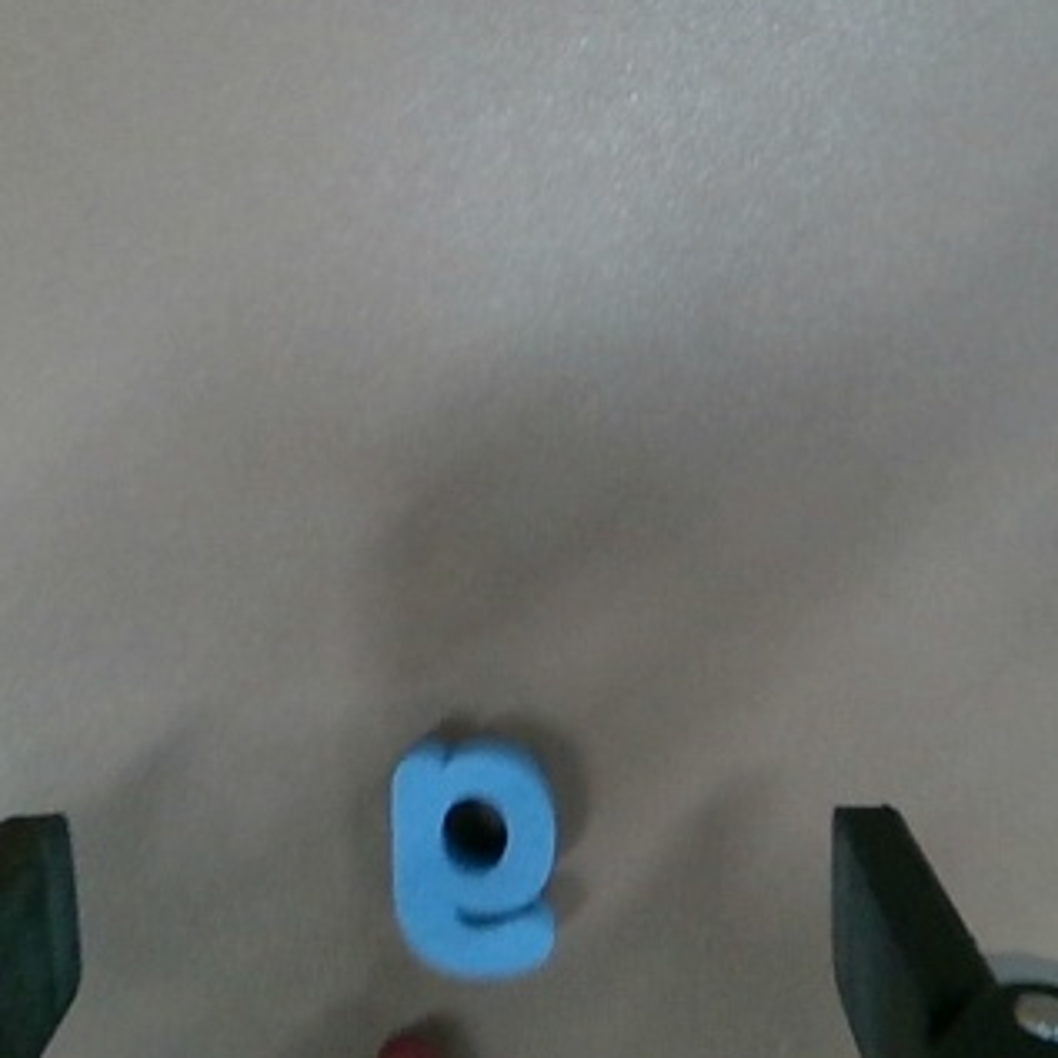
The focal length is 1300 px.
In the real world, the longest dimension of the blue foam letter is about 35 millimetres.
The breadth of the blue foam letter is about 23 millimetres.
